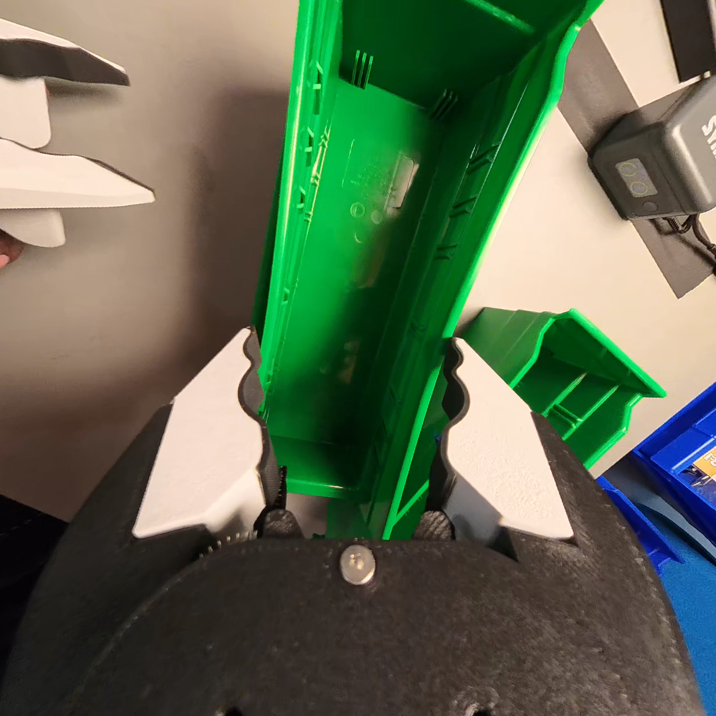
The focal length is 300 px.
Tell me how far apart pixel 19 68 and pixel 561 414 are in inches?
15.85

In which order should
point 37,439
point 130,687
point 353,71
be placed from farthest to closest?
point 37,439 > point 353,71 > point 130,687

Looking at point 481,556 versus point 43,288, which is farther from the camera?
point 43,288

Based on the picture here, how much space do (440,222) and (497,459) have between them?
0.146 metres

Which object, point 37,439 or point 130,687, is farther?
point 37,439

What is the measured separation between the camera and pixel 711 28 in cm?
20.3

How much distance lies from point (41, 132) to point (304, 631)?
11.42 inches

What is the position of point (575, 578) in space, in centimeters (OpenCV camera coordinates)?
(3.9, 3.9, 5.3)

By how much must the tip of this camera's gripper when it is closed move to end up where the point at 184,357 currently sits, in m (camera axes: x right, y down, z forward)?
(-0.149, 0.014, 0.107)

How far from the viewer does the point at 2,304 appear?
23.0 cm

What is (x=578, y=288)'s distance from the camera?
0.923 ft

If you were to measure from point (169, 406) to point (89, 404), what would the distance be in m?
0.256

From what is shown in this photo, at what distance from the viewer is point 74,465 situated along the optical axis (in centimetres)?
28.1

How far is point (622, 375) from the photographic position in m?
0.216

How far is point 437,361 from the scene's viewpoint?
0.146 metres

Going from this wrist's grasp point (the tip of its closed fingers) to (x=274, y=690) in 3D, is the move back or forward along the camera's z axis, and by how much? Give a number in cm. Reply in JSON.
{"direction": "back", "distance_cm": 11.5}

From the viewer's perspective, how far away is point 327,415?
0.784ft

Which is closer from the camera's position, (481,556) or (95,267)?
(481,556)

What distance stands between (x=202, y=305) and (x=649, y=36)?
39.5cm

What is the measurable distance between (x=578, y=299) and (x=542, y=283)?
0.043 meters

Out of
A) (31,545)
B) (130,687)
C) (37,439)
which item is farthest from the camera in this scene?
(31,545)

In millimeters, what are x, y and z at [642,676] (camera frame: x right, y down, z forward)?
(41, 46, 43)

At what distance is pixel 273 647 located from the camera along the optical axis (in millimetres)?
42

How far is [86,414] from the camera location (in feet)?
0.876

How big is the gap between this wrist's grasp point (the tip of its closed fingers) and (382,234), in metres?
0.086

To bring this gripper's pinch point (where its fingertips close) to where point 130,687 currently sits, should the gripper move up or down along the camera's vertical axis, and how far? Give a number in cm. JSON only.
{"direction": "down", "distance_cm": 5.7}

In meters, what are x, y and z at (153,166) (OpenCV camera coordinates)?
(-0.144, -0.135, 0.212)
